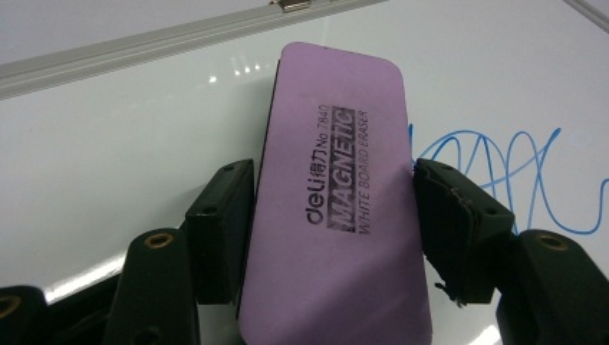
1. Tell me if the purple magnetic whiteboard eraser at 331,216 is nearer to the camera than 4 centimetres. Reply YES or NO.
NO.
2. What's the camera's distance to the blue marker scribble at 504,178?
14.9 centimetres.
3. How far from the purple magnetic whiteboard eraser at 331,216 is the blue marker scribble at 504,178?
11.1 centimetres.
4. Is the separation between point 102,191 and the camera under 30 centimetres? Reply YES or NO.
YES.
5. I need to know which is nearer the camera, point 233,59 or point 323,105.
Point 323,105.
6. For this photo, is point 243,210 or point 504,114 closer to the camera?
Point 243,210.
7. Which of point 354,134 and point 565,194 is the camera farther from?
Point 565,194.
